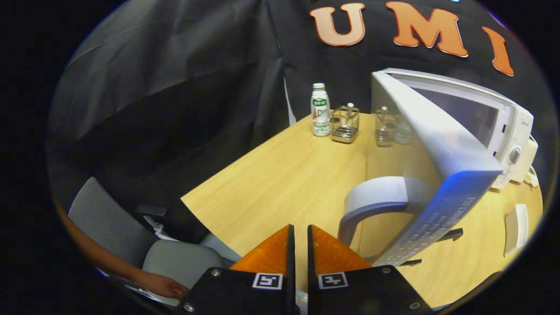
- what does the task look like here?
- probably tabletop manipulation with a handheld gripper
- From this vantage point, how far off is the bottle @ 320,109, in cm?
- 55.6cm.
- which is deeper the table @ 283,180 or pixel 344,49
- Pixel 344,49.
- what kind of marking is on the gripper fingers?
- black and white square fiducial tags
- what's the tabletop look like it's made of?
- light wood or wood laminate
